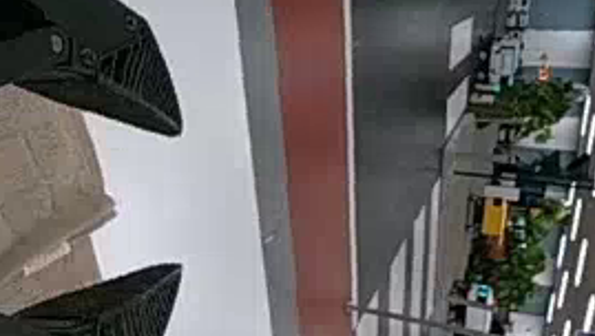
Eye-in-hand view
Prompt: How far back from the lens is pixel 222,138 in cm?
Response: approx. 47 cm

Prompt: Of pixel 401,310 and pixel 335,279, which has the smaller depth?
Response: pixel 335,279

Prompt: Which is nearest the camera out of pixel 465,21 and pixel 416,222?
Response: pixel 416,222

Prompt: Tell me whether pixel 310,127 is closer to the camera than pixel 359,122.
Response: yes

